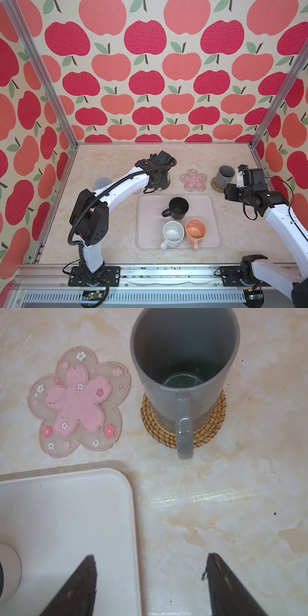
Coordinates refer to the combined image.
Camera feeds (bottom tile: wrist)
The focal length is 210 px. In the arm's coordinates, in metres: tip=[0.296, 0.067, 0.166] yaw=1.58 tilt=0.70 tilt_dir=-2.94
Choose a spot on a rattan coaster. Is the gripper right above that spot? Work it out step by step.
Rattan coaster: pixel (212, 423)
Where the gripper would land: (169, 525)
Gap right in the picture ≈ 0.056 m
Gap up in the picture ≈ 0.111 m
Picture right, in the arm's axes = (cos(yaw), sin(yaw)) = (cos(1.58), sin(1.58)) = (-0.009, 1.000)
Picture up, in the arm's axes = (-sin(yaw), cos(yaw)) = (-1.000, -0.009)
Move = gap right × picture right + gap up × picture up = 0.056 × (-0.009, 1.000) + 0.111 × (-1.000, -0.009) = (-0.112, 0.055) m
Target = tip + move = (0.296, 0.067) + (-0.112, 0.055) = (0.184, 0.122) m
Length of the move = √((-0.112)² + 0.055²) = 0.125 m
Lined up (within 0.02 m)? 0.125 ≥ 0.02, so no
